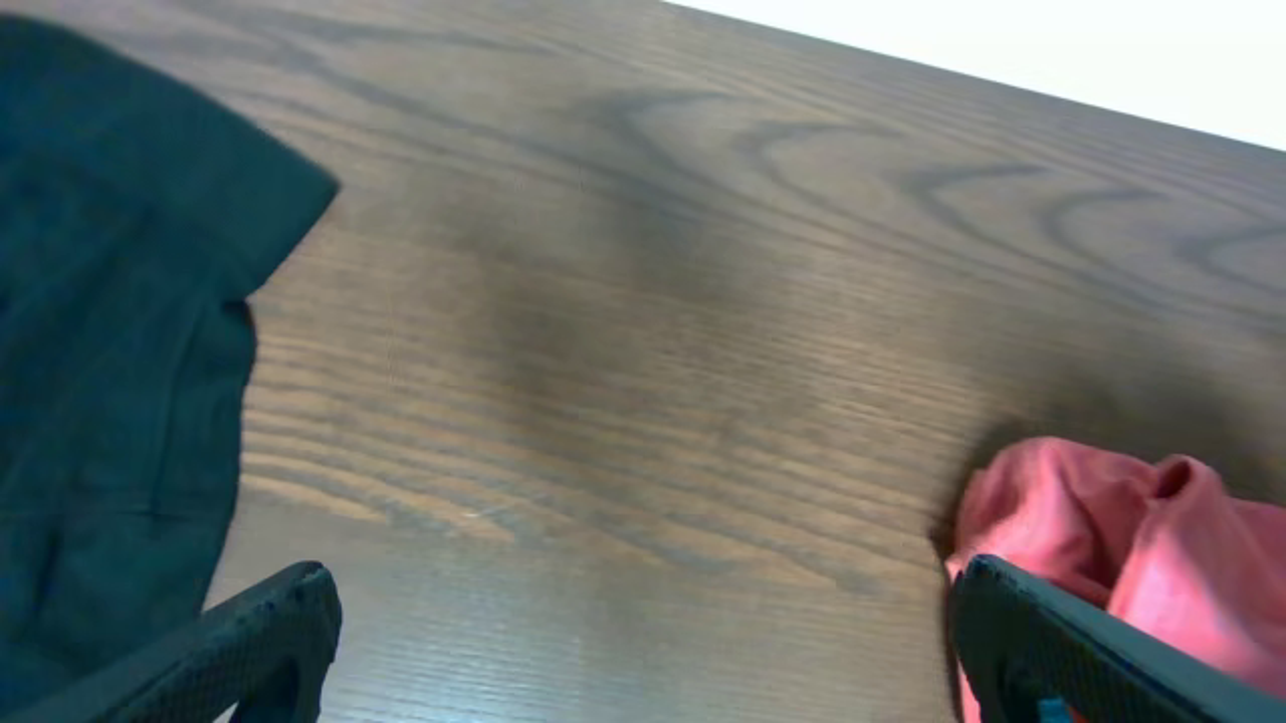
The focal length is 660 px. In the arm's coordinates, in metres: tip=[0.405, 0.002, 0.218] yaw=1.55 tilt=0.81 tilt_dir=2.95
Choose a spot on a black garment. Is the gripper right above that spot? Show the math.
Black garment: pixel (163, 203)
Spot straight below the gripper: (558, 593)
Gap right in the picture ≈ -0.213 m
Gap up in the picture ≈ 0.186 m
Picture right, in the arm's axes = (cos(yaw), sin(yaw)) = (cos(1.55), sin(1.55)) = (0.021, 1.000)
Picture up, in the arm's axes = (-sin(yaw), cos(yaw)) = (-1.000, 0.021)
Move = gap right × picture right + gap up × picture up = -0.213 × (0.021, 1.000) + 0.186 × (-1.000, 0.021) = (-0.190, -0.209) m
Goal = tip + move = (0.405, 0.002) + (-0.190, -0.209) = (0.215, -0.207) m
Length of the move = √((-0.190)² + (-0.209)²) = 0.282 m
Lined up (within 0.02 m)? 0.282 ≥ 0.02, so no
